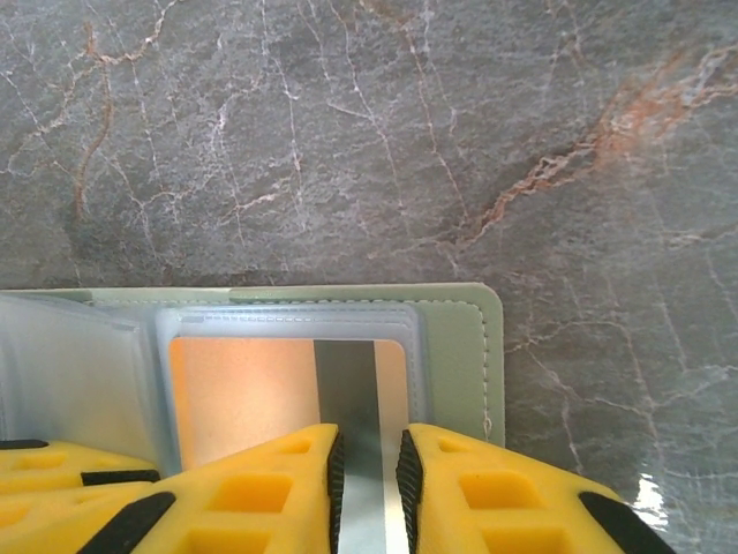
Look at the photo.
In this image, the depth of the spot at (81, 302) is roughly 11.8 centimetres.
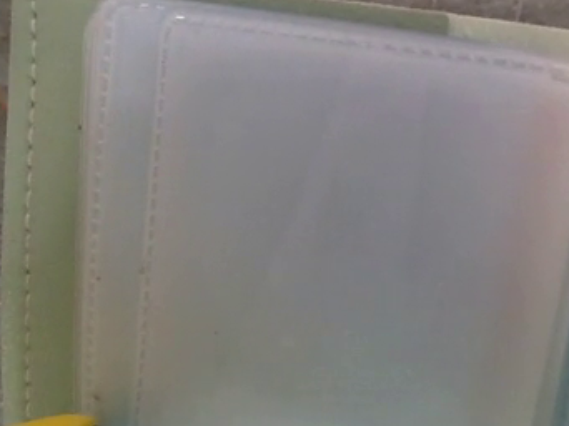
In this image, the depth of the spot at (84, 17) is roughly 9.5 centimetres.
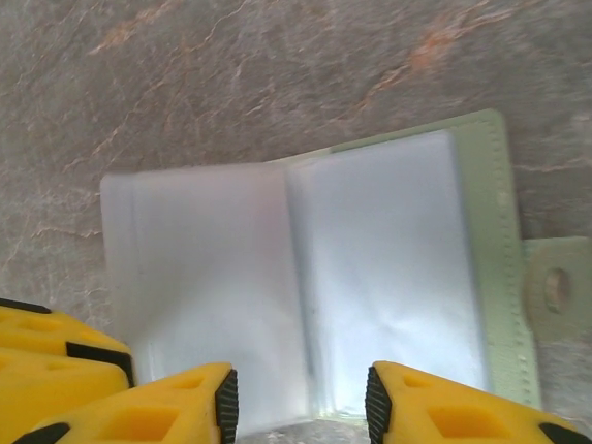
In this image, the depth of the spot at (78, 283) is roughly 23.5 centimetres.
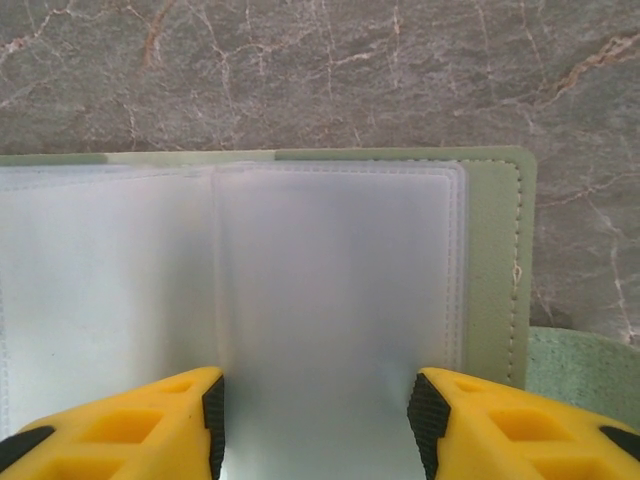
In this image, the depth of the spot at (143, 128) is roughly 10.0 centimetres.
